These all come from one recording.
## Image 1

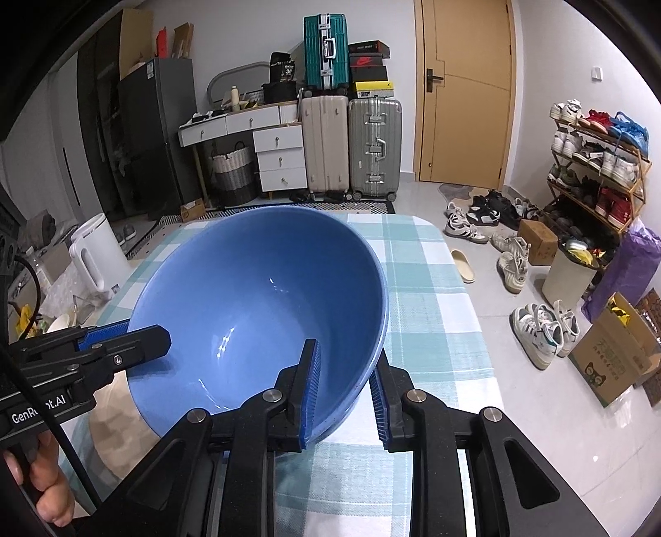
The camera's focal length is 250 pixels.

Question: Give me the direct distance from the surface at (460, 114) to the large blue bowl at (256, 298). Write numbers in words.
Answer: two hundred sixty-eight centimetres

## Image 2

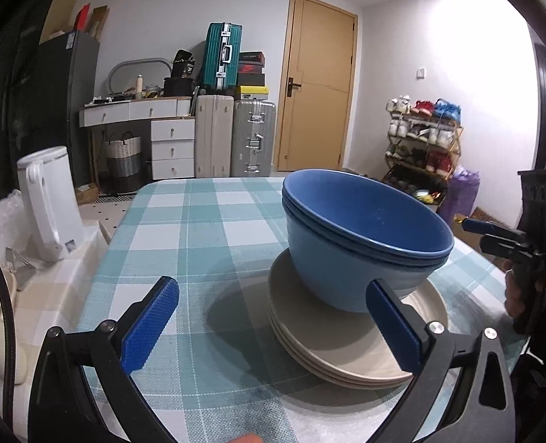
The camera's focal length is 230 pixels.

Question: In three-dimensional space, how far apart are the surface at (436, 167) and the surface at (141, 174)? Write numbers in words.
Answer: two hundred seventy-six centimetres

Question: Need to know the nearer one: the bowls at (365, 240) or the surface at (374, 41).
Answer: the bowls at (365, 240)

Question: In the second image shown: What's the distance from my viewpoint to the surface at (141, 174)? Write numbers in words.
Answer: one hundred eighty-eight centimetres

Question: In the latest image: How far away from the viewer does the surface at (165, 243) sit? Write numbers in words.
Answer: thirty-six centimetres

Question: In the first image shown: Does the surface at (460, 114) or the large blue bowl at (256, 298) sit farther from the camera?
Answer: the surface at (460, 114)

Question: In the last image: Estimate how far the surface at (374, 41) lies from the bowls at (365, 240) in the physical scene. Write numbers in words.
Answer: three hundred forty-five centimetres

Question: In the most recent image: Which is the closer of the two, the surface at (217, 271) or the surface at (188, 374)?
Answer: the surface at (188, 374)

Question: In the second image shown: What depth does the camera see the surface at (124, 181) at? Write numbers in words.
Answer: one hundred seventy-three centimetres

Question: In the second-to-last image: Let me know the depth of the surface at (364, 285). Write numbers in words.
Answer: fifteen centimetres

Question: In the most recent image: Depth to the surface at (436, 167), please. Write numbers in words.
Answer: one hundred fifty-eight centimetres

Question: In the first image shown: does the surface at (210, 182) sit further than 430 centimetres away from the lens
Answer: no

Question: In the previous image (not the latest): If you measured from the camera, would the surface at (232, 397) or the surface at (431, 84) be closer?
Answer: the surface at (232, 397)

